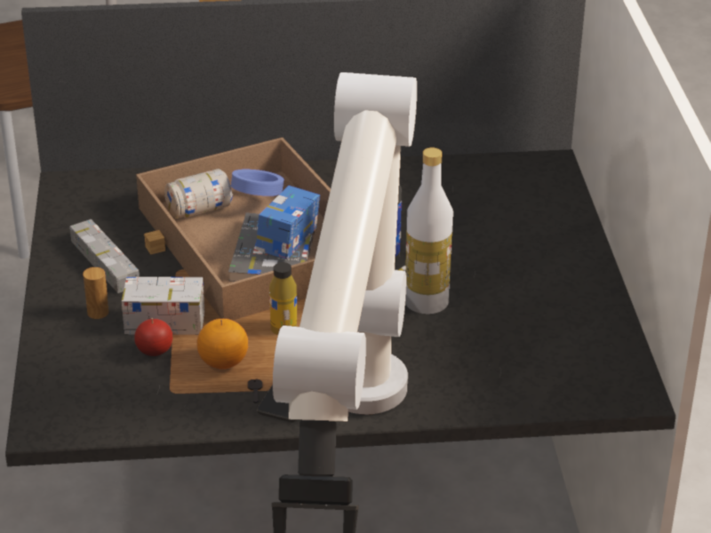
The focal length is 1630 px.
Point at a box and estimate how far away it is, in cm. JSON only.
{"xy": [103, 253], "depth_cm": 288.0}
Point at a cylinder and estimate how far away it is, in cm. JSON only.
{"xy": [96, 292], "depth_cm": 274.9}
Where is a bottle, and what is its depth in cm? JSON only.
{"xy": [283, 298], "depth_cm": 269.9}
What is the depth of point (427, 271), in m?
2.75
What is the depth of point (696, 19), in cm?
529.1
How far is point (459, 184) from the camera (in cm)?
314.0
